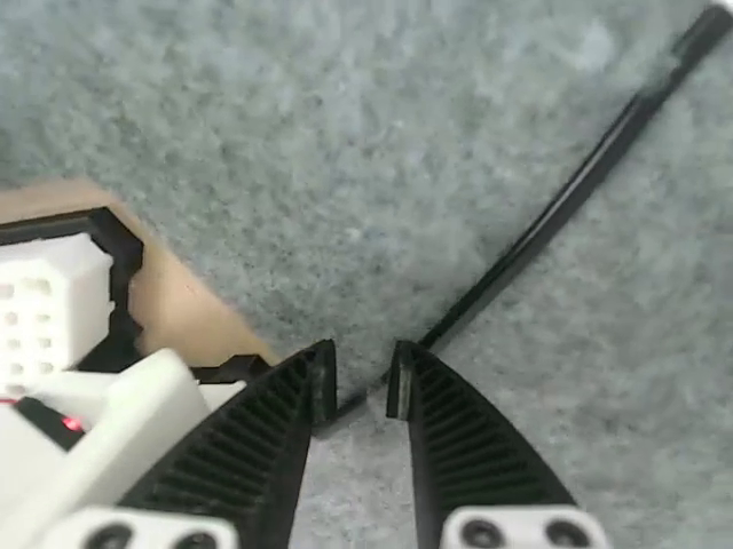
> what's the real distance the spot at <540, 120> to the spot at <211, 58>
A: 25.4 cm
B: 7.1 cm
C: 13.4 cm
B
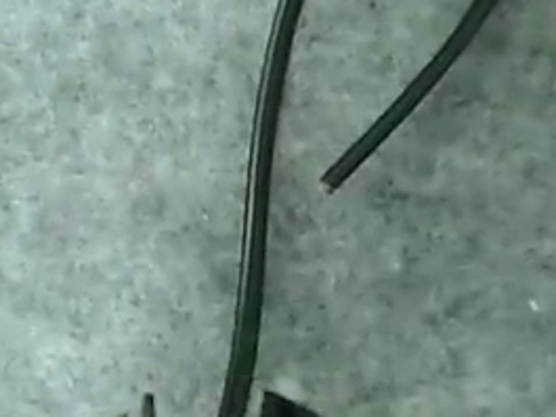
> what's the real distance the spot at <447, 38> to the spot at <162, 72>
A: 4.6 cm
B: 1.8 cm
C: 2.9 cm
A
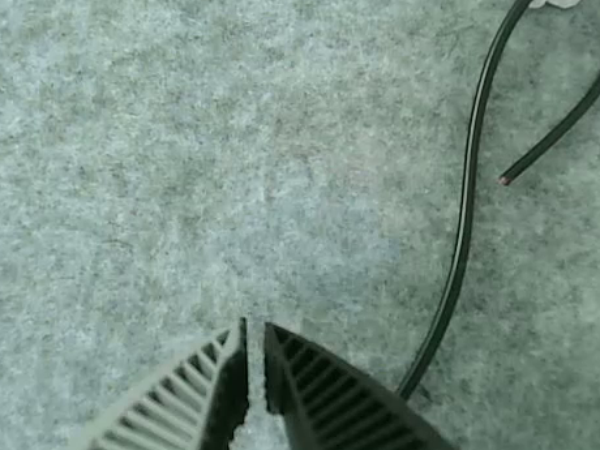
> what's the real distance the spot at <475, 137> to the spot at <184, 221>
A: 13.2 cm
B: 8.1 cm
B
